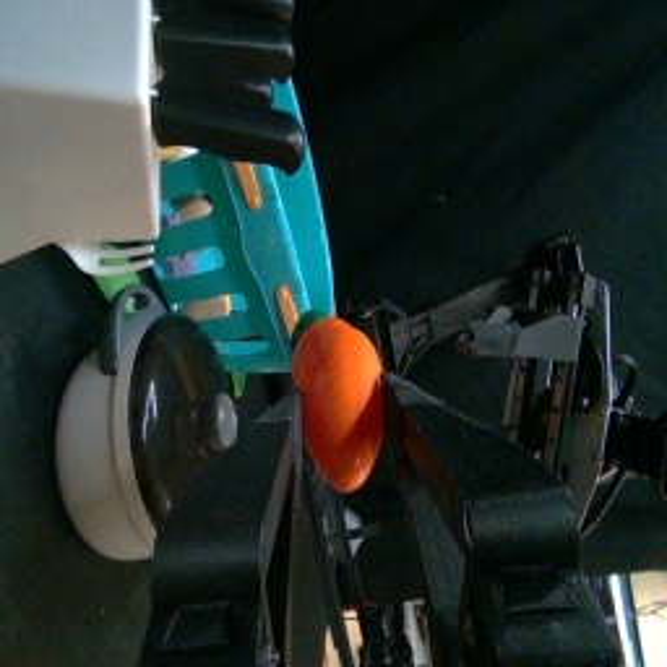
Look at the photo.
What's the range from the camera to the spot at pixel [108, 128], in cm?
Maybe 13.3 centimeters.
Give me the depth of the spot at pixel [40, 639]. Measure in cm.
Approximately 20.4 centimeters.
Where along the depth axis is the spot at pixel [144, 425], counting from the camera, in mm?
It's roughly 212 millimeters from the lens.
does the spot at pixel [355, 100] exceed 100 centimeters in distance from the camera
Nope.
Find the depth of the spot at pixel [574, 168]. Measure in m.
Approximately 0.733 meters.
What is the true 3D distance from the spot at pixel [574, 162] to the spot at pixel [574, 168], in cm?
approx 0.7 centimeters
